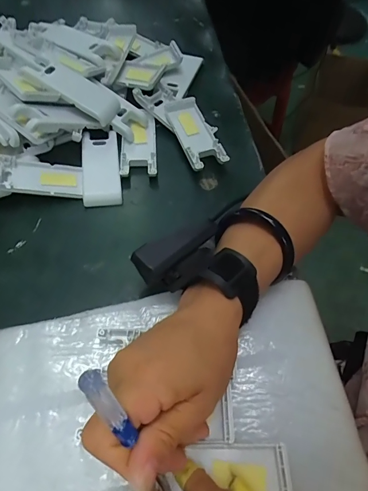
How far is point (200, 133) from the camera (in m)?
0.389
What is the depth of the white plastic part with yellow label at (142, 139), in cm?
40.1
